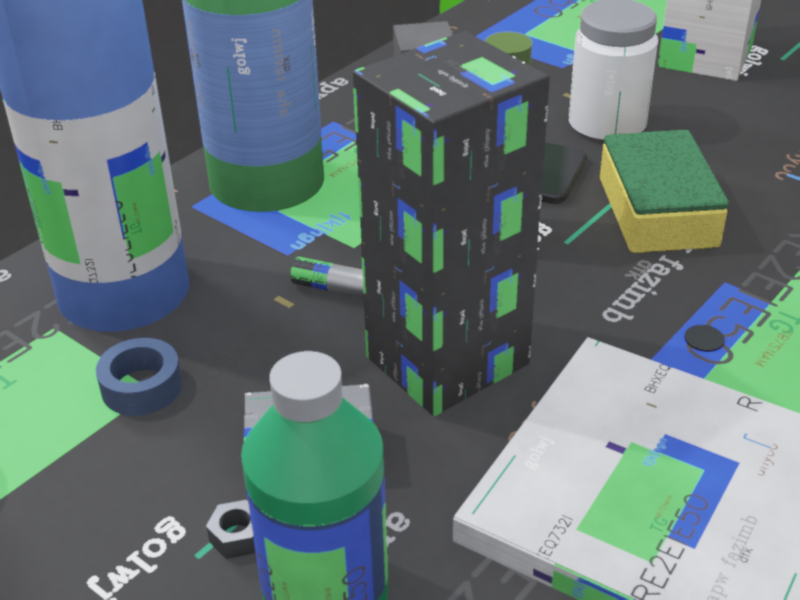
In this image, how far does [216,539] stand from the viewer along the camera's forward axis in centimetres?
58.9

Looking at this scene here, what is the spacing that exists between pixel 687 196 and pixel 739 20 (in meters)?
0.253

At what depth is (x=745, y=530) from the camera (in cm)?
57.7

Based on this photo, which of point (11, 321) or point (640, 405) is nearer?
point (640, 405)

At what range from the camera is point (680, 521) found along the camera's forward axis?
582mm

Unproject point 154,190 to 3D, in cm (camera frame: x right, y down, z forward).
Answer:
(-15.0, -6.7, 69.7)

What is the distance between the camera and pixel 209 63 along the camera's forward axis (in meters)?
0.774

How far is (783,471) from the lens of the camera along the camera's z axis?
60.8 cm

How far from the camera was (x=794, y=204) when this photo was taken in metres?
0.837

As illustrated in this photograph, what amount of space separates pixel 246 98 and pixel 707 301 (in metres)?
0.338

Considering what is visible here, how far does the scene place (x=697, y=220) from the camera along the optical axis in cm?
77.8

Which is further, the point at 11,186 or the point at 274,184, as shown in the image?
the point at 11,186

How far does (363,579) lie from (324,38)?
243.0 cm

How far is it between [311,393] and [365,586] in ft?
0.379

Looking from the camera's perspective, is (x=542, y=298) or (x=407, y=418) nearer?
(x=407, y=418)

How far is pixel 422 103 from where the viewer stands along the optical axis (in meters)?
0.561

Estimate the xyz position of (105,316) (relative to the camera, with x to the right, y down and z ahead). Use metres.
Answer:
(-0.188, 0.011, 0.730)
